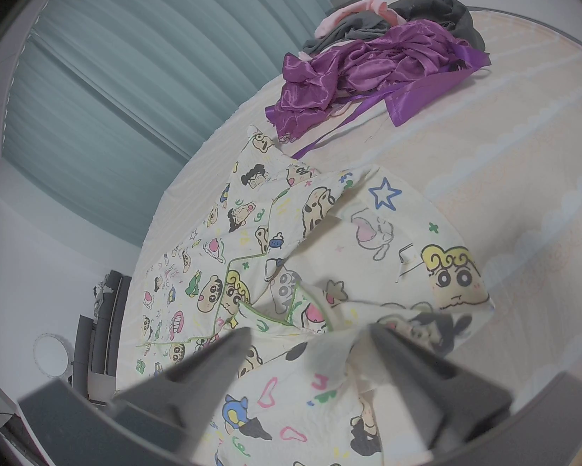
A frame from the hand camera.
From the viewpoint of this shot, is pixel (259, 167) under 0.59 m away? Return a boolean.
true
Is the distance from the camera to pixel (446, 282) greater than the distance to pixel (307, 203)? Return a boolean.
false
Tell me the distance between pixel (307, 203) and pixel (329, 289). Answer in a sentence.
Measured in 3D, the distance from pixel (307, 203) to pixel (329, 289) is 0.081 m.
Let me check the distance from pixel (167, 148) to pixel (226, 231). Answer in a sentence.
The vector from pixel (167, 148) to pixel (226, 231) has a length of 1.614 m.
